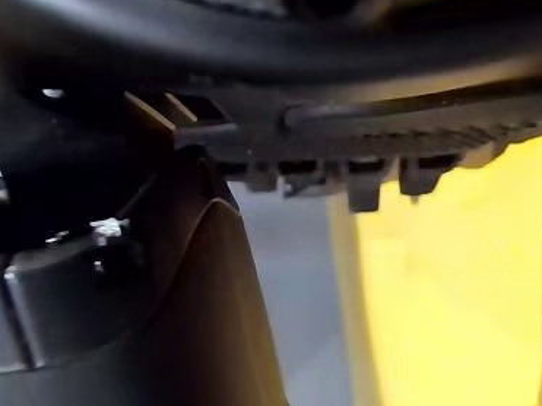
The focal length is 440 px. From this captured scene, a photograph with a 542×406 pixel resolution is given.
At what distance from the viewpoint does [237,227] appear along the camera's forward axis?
69 millimetres

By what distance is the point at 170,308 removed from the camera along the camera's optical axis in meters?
0.05

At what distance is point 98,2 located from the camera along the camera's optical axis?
4.9cm

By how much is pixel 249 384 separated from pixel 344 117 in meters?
0.04

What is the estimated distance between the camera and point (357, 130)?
0.07m

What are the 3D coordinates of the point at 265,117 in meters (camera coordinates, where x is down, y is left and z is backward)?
(-0.011, 0.001, -0.060)

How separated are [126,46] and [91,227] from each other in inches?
0.81

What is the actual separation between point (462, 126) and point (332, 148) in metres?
0.02

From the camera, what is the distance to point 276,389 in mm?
74

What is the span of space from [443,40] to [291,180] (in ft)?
0.15

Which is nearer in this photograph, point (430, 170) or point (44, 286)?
point (44, 286)

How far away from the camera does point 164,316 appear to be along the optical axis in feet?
0.17

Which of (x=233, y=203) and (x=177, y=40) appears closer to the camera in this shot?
(x=177, y=40)

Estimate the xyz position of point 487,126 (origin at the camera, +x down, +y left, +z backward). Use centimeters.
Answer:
(-1.1, -3.1, -6.3)

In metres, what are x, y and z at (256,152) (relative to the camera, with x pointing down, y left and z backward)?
(-0.008, 0.002, -0.068)

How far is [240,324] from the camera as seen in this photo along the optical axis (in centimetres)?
6.3

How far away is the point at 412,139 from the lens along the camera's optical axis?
6.8cm

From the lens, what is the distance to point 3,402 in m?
0.05

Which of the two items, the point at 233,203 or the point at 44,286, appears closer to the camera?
the point at 44,286

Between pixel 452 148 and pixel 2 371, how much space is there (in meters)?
0.07
